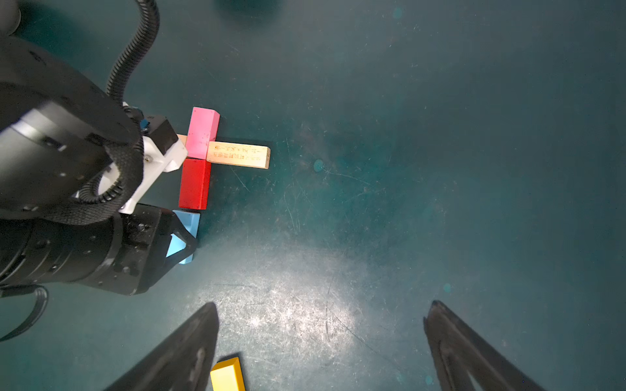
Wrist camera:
| the pink block at <205, 118> depth | 28.4 cm |
| the blue block at <190, 219> depth | 27.6 cm |
| the red block at <196, 167> depth | 28.0 cm |
| Tool tip up/down in camera frame to the pink block at <205, 118> | up |
| side shift to align with the blue block at <190, 219> | left 16.0 cm |
| TCP lateral offset to the red block at <196, 167> | left 15.4 cm |
| lateral move to align with the pink block at <205, 118> | left 14.5 cm |
